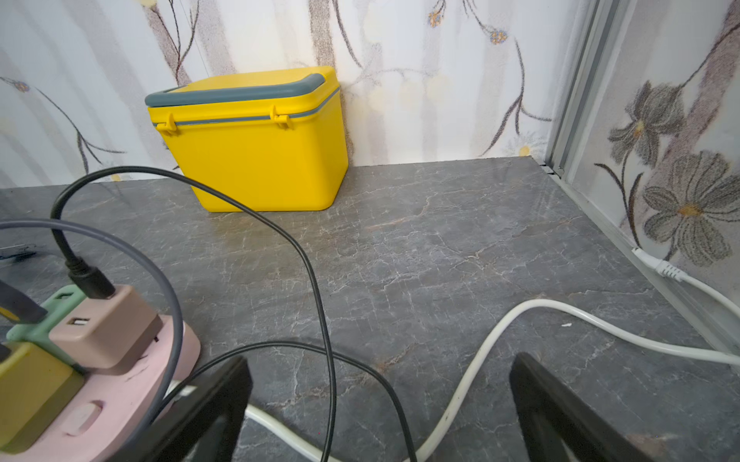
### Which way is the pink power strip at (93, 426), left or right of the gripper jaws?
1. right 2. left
2. left

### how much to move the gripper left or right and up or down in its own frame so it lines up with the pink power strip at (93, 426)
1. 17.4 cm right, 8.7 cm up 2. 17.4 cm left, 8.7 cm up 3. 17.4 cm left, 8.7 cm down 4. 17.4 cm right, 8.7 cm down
3. 17.4 cm left, 8.7 cm down

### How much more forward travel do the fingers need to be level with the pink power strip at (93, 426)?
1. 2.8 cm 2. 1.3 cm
1. 2.8 cm

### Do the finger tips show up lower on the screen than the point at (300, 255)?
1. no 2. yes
2. yes

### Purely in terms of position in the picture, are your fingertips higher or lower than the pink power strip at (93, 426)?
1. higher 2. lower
1. higher

